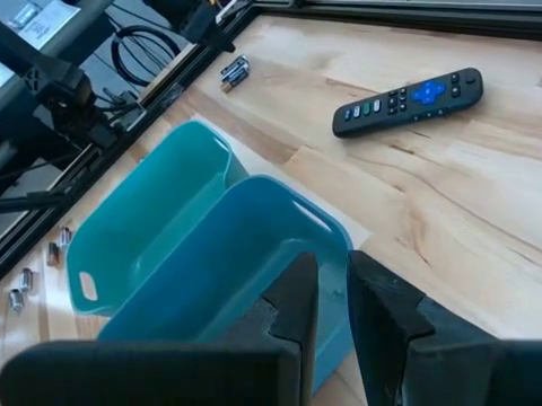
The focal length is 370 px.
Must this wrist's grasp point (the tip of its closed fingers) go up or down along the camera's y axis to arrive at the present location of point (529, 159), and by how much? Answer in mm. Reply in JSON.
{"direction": "up", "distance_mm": 52}

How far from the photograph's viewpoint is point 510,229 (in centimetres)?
23.6

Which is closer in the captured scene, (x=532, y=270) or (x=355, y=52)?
(x=532, y=270)

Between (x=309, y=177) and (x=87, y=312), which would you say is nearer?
(x=87, y=312)

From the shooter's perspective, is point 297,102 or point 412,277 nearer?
point 412,277

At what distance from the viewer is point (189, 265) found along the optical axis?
308 millimetres

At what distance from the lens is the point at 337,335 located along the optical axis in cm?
22.0

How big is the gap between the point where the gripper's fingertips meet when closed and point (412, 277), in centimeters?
17.5

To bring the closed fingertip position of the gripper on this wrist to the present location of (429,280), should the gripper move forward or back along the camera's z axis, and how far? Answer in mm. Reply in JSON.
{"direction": "forward", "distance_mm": 141}

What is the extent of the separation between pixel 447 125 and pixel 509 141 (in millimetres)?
55

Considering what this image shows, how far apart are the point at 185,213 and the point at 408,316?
41.5cm

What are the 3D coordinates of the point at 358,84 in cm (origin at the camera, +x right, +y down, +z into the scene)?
(10.2, -13.9, 42.1)

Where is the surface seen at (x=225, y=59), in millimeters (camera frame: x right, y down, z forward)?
(-84, -270, 695)

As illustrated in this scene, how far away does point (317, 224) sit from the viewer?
27.7cm

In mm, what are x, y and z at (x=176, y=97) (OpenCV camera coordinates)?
(-179, -202, 714)

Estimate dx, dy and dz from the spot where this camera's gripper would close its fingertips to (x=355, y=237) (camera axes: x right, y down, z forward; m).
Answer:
(0.053, 0.009, 0.197)

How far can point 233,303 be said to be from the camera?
33.2cm

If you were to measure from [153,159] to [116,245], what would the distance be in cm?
11.2

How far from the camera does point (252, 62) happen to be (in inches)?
24.32

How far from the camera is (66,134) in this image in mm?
646

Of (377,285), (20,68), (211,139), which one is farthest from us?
(20,68)

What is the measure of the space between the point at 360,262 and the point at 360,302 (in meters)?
0.012

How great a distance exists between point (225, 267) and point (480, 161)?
229 mm

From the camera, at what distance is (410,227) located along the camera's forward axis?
0.920 feet

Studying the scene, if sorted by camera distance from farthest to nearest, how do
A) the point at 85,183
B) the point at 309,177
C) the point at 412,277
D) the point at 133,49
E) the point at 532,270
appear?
the point at 133,49, the point at 85,183, the point at 309,177, the point at 412,277, the point at 532,270

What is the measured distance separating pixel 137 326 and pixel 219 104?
1.287 feet

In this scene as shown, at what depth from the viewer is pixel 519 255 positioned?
22.4 cm
